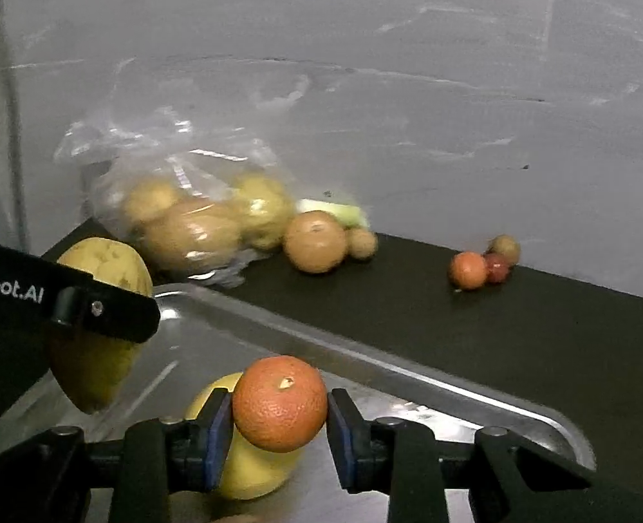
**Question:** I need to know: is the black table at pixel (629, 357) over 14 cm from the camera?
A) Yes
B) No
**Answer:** A

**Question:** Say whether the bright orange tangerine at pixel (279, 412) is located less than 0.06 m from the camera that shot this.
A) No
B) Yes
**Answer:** A

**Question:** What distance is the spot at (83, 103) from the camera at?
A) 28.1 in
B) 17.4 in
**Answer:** B

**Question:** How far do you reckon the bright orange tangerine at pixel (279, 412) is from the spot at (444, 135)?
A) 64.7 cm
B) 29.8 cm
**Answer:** B

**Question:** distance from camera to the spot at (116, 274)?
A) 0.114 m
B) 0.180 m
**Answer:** B

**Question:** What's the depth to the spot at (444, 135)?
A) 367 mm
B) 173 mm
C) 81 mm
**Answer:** A

